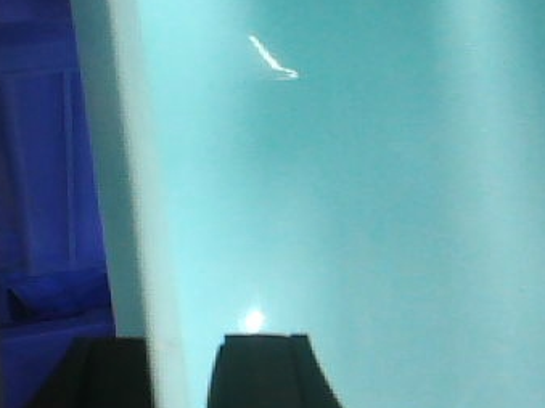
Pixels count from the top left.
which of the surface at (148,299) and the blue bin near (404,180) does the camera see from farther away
The farther one is the blue bin near (404,180).
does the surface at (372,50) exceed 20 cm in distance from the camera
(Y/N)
Y.
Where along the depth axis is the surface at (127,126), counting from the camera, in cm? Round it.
It's 13 cm away.
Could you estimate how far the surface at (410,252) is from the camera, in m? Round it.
0.23 m.
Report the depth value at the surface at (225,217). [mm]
It's 226 mm away.
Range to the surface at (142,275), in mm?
I'd estimate 117 mm.
